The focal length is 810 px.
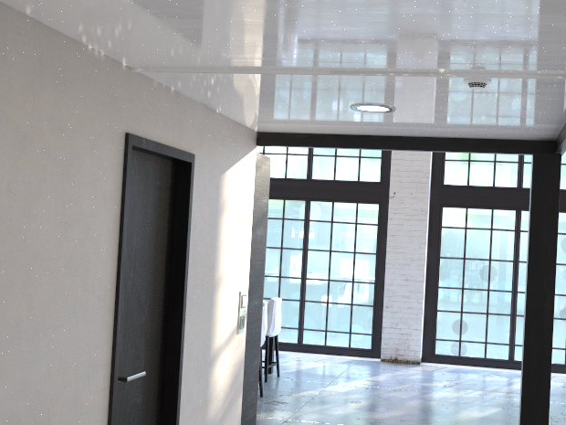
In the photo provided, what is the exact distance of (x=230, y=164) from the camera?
4.63 meters

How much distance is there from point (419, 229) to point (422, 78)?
810 centimetres

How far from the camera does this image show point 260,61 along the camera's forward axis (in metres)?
3.06

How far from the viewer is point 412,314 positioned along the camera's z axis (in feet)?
36.3

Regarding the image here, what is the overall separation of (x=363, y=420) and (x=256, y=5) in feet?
18.7

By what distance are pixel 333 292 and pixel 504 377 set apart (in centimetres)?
276

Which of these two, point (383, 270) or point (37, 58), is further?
point (383, 270)

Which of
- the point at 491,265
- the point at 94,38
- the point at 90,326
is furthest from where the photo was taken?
the point at 491,265

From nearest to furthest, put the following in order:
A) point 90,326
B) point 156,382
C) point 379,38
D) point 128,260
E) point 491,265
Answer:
point 379,38 → point 90,326 → point 128,260 → point 156,382 → point 491,265

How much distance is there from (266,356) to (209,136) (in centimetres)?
531

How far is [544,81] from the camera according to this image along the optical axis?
3.07 m

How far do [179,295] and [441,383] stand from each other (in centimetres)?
628

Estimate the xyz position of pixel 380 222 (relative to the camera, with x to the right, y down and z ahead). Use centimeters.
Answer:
(139, 14, 1150)

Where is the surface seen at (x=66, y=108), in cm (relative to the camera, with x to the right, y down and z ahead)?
(-75, -36, 288)

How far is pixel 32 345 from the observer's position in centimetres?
274

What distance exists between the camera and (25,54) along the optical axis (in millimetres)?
2624

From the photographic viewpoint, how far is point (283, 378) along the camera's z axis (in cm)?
942

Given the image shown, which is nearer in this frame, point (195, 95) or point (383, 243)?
point (195, 95)

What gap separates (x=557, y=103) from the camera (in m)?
3.50

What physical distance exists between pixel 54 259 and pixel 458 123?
2304 millimetres

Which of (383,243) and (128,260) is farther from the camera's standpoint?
(383,243)

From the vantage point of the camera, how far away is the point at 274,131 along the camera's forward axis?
502 centimetres

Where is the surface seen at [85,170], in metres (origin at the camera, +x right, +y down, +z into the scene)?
(-0.72, -0.15, 3.03)
